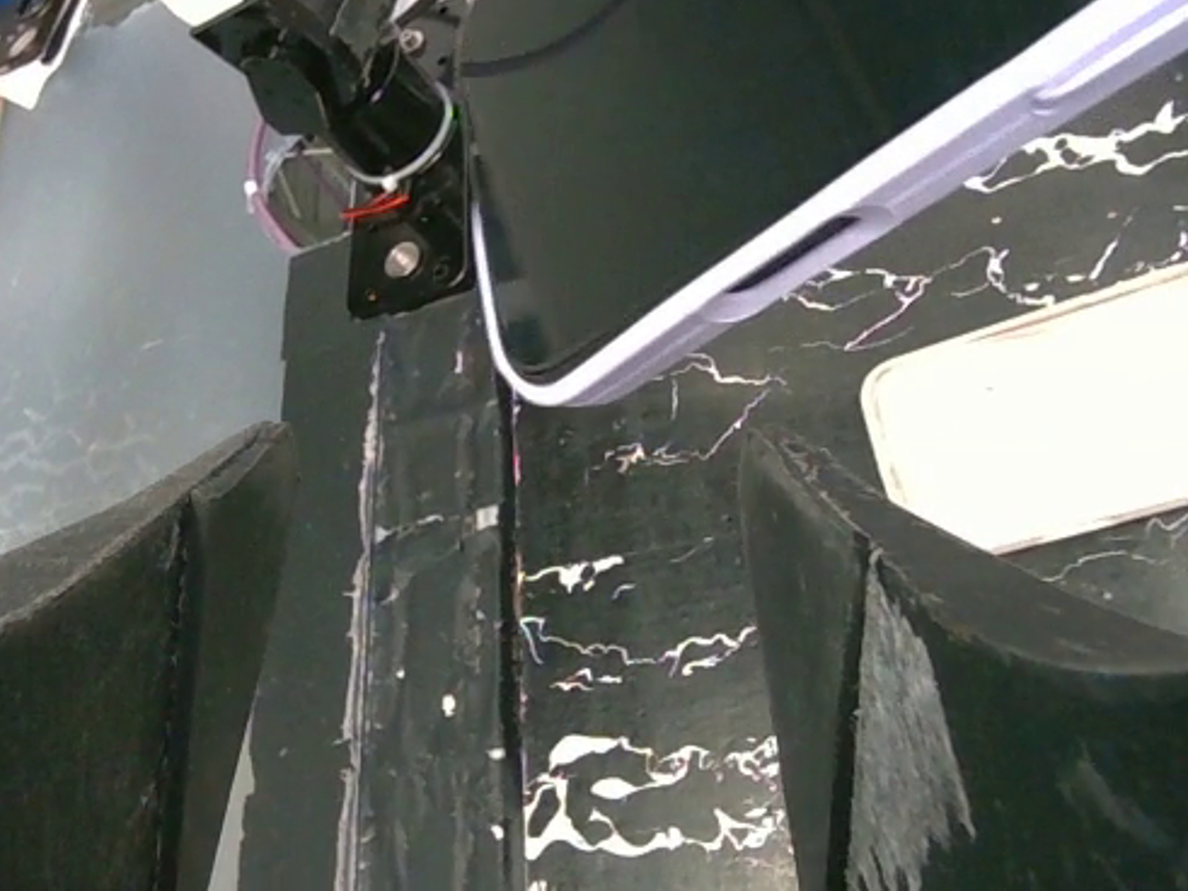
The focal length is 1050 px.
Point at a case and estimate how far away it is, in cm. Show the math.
Location: (1138, 395)
Edge pixels: (1108, 289), (1164, 512)
Span in pixels = √((1164 − 1108)² + (512 − 289)²) = 230 px
Real span ≈ 7.9 cm
Depth = focal length × real span / span in pixels = 1050 × 7.9 / 230 = 36.1 cm
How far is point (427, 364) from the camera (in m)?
0.49
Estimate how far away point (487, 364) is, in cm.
47.7
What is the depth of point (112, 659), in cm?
8.9
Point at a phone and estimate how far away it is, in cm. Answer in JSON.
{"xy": [799, 42], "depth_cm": 11.6}
